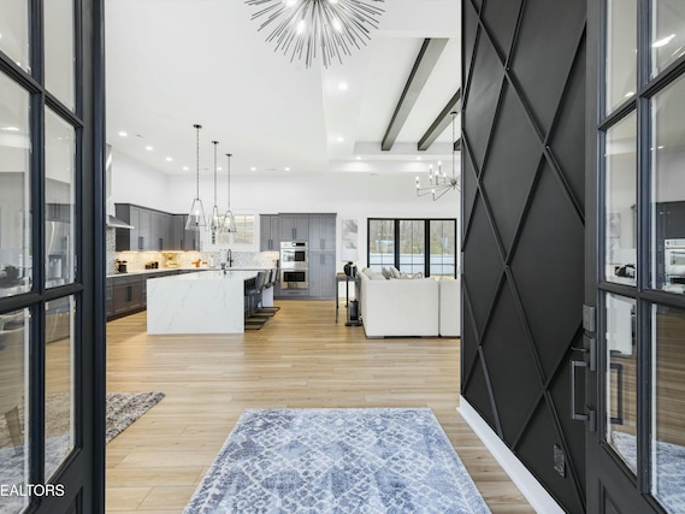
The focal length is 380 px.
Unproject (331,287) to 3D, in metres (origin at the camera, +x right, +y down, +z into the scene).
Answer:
(-0.27, 0.74, 9.26)

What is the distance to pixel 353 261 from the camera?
960 centimetres

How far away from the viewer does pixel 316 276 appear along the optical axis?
9.21 meters

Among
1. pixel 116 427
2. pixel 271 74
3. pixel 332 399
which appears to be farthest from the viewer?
pixel 271 74

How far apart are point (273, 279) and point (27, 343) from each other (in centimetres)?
710

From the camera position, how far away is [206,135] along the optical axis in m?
6.04

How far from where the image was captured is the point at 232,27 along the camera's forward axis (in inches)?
123

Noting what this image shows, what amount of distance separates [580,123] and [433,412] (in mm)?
2234

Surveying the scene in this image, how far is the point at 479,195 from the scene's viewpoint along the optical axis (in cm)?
260

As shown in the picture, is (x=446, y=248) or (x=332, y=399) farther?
(x=446, y=248)

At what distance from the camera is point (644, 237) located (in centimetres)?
94

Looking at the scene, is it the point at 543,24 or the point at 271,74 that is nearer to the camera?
the point at 543,24

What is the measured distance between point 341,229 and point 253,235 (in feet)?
7.20

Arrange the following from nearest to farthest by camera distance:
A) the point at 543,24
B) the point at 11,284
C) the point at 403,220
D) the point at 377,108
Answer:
the point at 11,284
the point at 543,24
the point at 377,108
the point at 403,220

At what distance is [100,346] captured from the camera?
1126mm

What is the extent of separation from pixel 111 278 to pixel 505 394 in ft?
21.2

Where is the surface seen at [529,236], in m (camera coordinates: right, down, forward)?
(0.96, -0.11, 1.94)

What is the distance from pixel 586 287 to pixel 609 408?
0.35 metres

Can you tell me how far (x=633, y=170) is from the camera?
1.02 metres

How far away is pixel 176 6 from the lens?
283 centimetres

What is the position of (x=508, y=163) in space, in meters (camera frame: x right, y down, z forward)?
(0.96, -0.54, 2.17)

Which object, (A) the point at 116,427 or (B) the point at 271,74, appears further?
(B) the point at 271,74

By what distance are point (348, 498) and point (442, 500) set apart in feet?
1.54
